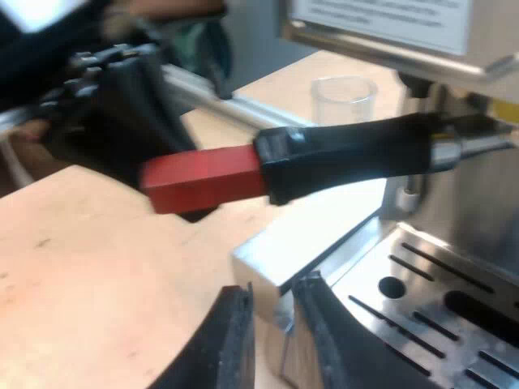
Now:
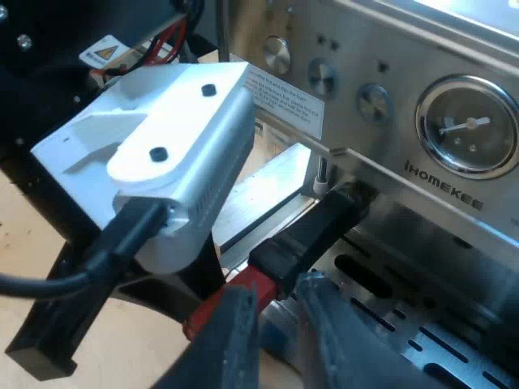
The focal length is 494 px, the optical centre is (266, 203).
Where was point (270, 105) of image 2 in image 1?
[365, 21]
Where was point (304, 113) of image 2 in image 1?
[430, 12]
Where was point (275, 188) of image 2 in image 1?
[343, 212]
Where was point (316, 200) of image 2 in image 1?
[401, 223]
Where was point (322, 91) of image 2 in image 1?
out of view
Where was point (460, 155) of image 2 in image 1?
out of view
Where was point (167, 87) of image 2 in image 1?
out of view
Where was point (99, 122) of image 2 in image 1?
out of view
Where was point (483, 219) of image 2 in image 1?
out of view
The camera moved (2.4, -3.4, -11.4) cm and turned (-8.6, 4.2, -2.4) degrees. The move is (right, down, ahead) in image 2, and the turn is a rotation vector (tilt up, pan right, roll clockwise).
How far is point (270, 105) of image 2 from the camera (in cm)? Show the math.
In image 1: (365, 21)
Lens distortion: small
With the camera's turn undone = (365, 21) rotated by (8.6, -4.2, 2.4) degrees = (343, -62)
Shift in y = -62 - 105 = -167 px
Pixels from centre = -62 - 203 = -265 px
Depth = (focal length * move down - pixels from centre * move ahead) / shift = (494 * (-3.4) - (-265) * (-11.4)) / (-167) = (-1679.6 - 3021) / (-167) = -4700.6 / (-167) = 28.1 cm
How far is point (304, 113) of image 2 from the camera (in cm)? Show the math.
In image 1: (430, 12)
Lens distortion: small
With the camera's turn undone = (430, 12) rotated by (8.6, -4.2, 2.4) degrees = (411, -67)
Shift in y = -67 - 113 = -180 px
Pixels from centre = -67 - 203 = -270 px
Depth = (focal length * move down - pixels from centre * move ahead) / shift = (494 * (-3.4) - (-270) * (-11.4)) / (-180) = (-1679.6 - 3078) / (-180) = -4757.6 / (-180) = 26.4 cm
